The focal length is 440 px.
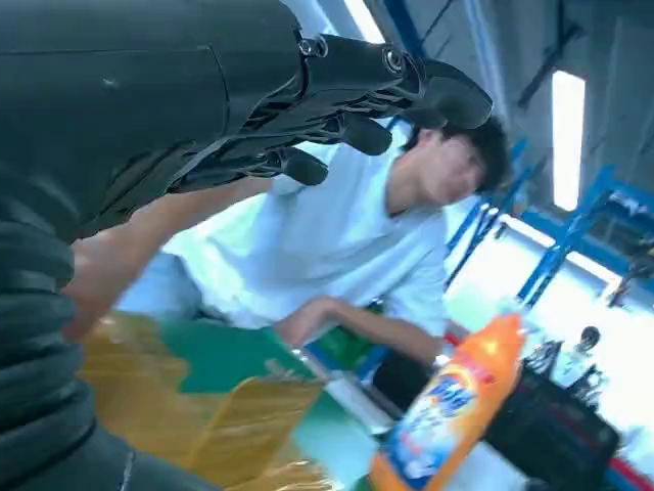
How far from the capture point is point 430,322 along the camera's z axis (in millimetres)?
999

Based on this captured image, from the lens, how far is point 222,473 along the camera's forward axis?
0.34 meters

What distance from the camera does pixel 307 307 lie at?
92.2 cm

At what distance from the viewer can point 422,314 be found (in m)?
1.00

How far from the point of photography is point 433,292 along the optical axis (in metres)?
1.01
